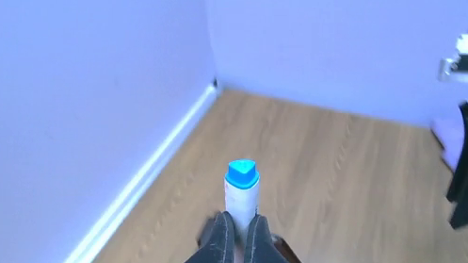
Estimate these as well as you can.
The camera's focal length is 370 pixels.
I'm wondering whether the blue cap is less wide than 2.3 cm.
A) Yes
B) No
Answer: A
